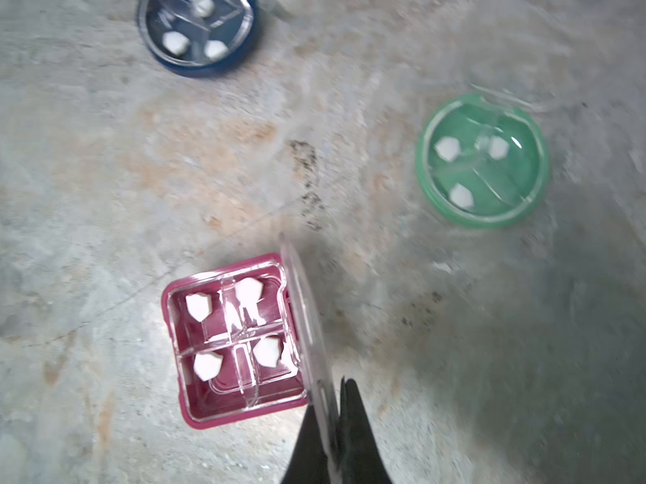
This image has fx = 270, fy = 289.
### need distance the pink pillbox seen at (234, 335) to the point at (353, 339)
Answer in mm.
about 66 millimeters

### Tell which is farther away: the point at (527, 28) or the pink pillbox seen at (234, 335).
the point at (527, 28)

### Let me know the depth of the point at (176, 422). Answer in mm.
about 156 millimeters

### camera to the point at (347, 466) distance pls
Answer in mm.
about 61 millimeters

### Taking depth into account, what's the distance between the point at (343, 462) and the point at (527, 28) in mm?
about 260 millimeters

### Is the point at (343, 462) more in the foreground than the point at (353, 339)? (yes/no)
yes

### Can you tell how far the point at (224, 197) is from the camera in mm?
about 172 millimeters

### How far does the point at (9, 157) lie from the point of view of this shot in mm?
about 178 millimeters

